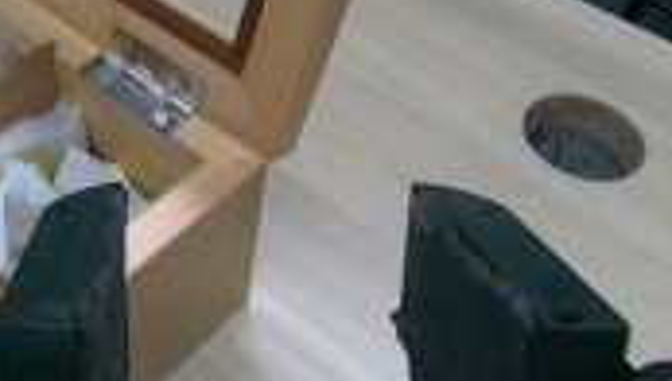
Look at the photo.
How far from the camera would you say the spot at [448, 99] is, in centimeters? 37.8 cm.
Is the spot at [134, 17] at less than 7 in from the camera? No.
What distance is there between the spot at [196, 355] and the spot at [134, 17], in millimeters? 112 mm.
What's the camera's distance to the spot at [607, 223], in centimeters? 34.5 cm.
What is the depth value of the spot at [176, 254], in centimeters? 22.4 cm.
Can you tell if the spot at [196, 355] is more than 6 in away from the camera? Yes.
